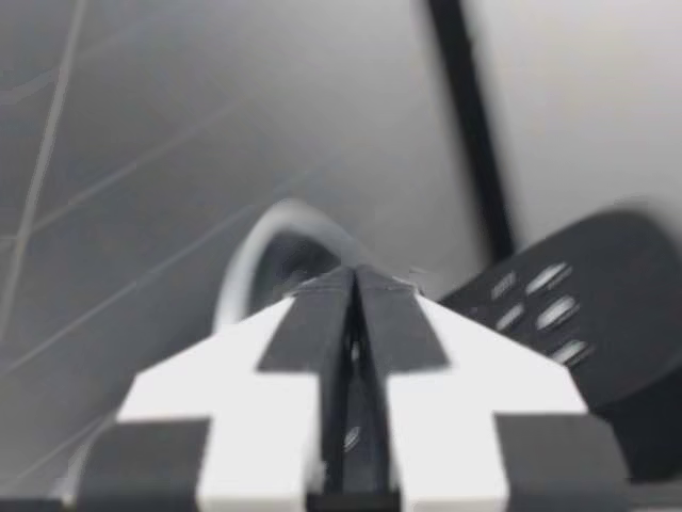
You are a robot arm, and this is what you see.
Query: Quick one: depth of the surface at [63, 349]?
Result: 31.2 centimeters
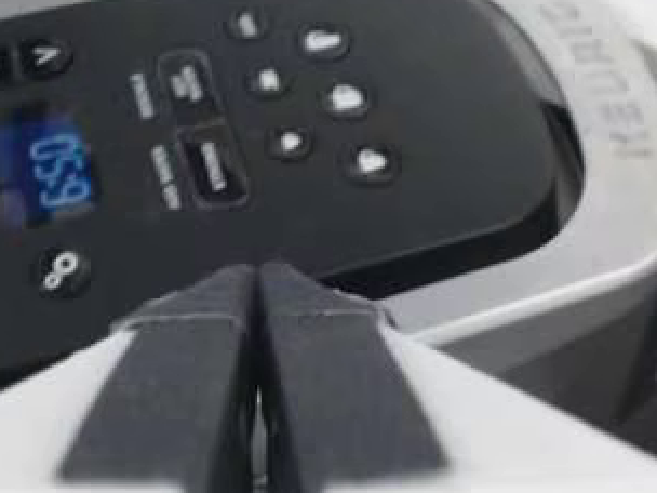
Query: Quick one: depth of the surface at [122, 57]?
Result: 26.9 centimeters
